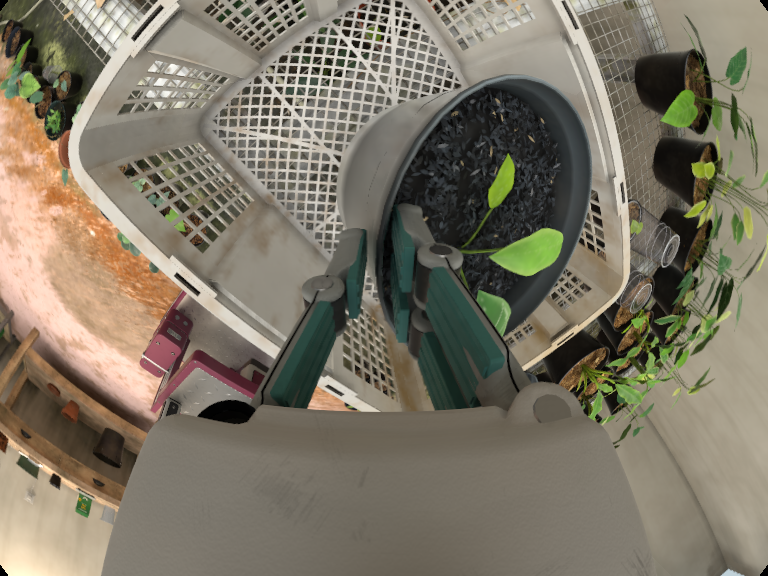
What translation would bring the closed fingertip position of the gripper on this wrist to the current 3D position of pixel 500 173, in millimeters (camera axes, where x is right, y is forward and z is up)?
(54, -17, 39)

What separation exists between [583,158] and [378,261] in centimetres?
17.6

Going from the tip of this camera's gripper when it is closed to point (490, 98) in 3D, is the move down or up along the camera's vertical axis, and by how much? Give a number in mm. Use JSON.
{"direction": "up", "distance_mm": 96}

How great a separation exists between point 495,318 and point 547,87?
135 millimetres

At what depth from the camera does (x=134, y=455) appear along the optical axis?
1606 millimetres

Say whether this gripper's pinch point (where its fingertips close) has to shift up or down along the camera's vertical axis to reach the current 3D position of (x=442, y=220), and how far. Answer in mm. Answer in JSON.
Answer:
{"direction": "up", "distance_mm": 29}

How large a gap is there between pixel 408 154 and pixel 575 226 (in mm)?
181

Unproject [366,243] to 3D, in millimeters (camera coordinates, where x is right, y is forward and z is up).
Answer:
(-9, 140, 22)

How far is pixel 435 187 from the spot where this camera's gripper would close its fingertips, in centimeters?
5.3

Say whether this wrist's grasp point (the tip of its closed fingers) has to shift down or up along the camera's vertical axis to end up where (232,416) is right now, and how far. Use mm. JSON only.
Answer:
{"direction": "down", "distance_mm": 40}

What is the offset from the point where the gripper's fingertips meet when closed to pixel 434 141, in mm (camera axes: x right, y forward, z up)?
(28, 2, 63)

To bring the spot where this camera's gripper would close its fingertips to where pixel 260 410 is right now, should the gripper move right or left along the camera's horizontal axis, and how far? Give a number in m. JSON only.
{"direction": "left", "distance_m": 0.019}

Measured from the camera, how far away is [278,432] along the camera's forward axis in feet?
0.124

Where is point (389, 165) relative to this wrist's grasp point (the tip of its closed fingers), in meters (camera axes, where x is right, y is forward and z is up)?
(0.005, -0.009, 0.043)

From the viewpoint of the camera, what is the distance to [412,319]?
0.103m

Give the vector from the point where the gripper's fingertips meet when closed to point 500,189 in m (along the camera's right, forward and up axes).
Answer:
(0.058, -0.007, 0.035)

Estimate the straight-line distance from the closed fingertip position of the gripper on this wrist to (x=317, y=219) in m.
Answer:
0.254

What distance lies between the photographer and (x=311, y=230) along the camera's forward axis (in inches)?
14.21

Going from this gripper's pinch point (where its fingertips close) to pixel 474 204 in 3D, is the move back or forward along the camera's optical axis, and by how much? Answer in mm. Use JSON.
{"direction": "forward", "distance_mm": 40}

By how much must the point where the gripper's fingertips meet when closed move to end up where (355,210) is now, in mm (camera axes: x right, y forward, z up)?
(-14, 30, 33)
